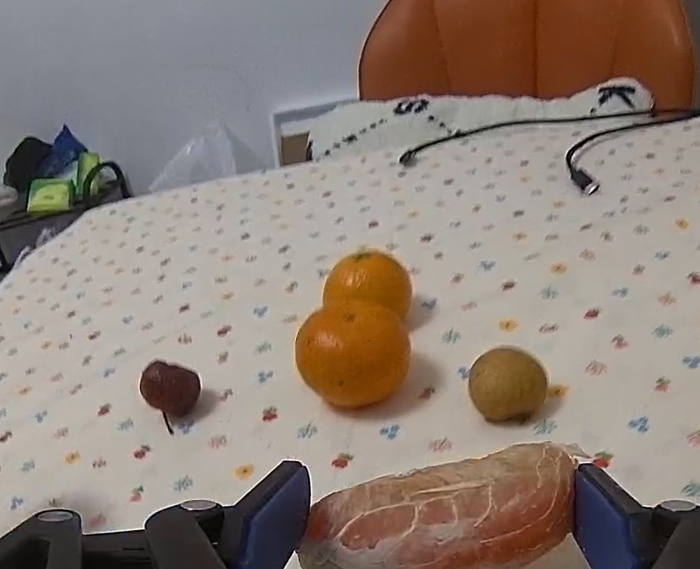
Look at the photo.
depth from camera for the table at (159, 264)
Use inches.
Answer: approximately 17.1 in
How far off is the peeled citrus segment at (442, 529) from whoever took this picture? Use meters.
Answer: approximately 0.117 m
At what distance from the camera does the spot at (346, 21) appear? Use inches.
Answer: approximately 65.0 in
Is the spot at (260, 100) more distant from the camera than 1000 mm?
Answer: yep
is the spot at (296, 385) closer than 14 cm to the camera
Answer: nope
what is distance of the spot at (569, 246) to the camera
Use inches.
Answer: approximately 12.8 in
